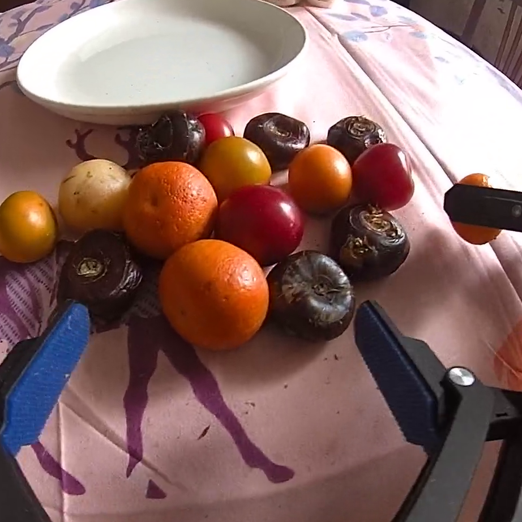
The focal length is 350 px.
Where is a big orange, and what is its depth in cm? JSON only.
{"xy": [214, 293], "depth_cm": 12.1}
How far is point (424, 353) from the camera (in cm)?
7.2
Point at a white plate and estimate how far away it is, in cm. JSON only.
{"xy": [126, 60], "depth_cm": 29.3}
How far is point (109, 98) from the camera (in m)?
0.25
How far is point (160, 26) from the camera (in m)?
0.34
